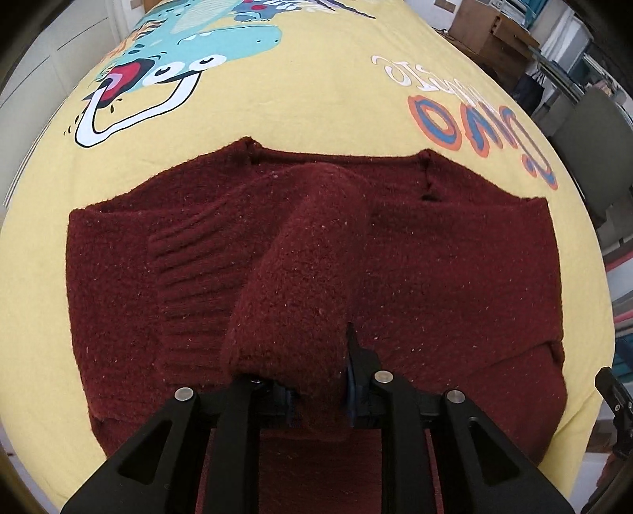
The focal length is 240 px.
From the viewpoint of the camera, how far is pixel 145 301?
0.470 ft

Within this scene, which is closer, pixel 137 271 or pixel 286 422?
pixel 286 422

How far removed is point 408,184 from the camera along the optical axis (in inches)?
7.10

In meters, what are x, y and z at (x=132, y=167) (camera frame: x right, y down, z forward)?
(-0.194, -0.101, 0.181)

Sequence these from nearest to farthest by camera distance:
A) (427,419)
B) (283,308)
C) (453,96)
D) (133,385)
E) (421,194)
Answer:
1. (427,419)
2. (283,308)
3. (133,385)
4. (421,194)
5. (453,96)

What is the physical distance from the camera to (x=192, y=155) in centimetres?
18.6

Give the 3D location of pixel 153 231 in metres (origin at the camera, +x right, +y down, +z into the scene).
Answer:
(-0.126, -0.025, 0.153)

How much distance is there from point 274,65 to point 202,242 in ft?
0.896

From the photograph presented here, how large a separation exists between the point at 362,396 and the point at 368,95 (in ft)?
0.954

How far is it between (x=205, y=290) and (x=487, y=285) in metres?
0.212

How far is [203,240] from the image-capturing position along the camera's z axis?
0.151 metres

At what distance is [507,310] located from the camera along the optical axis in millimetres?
161

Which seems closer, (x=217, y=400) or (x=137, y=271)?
(x=217, y=400)

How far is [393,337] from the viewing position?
0.145 metres

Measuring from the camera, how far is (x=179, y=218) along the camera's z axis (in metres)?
0.157

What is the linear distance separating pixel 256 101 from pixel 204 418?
274 millimetres

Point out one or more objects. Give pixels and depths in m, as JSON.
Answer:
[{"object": "dark red knitted sweater", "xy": [435, 276], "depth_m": 0.160}, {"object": "yellow dinosaur-print bed cover", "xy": [316, 110], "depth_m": 0.212}]

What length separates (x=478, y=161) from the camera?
217mm
